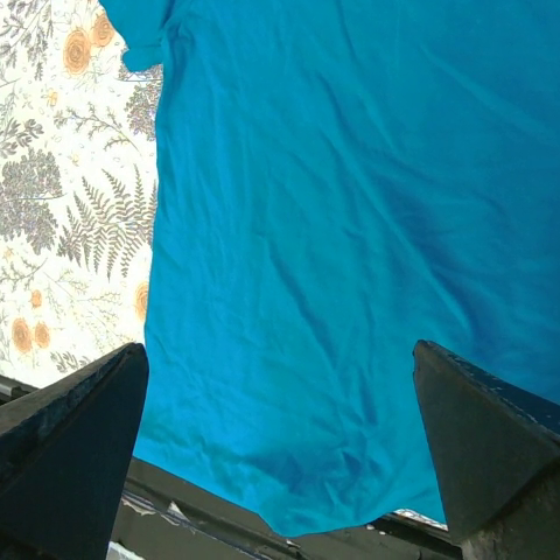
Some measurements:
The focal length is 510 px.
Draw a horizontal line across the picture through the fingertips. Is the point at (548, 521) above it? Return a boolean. false
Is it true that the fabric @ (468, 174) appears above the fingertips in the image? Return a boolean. true
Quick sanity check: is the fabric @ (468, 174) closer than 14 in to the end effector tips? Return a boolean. true
